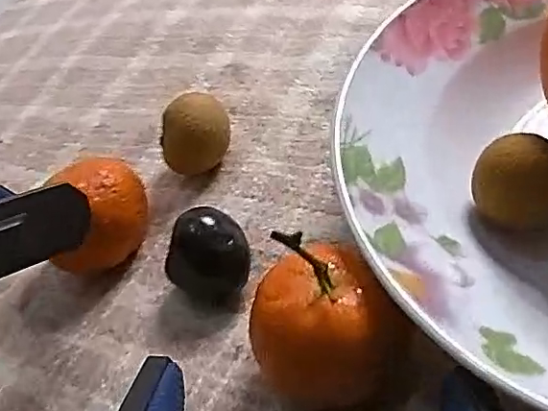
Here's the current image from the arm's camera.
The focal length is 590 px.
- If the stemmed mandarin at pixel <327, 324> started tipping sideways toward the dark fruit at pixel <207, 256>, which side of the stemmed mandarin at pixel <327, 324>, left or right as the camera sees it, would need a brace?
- left
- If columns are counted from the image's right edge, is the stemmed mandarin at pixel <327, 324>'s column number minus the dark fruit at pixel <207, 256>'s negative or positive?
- negative
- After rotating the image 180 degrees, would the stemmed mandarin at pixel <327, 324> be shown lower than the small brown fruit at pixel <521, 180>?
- no
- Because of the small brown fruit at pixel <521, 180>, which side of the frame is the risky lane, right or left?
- right
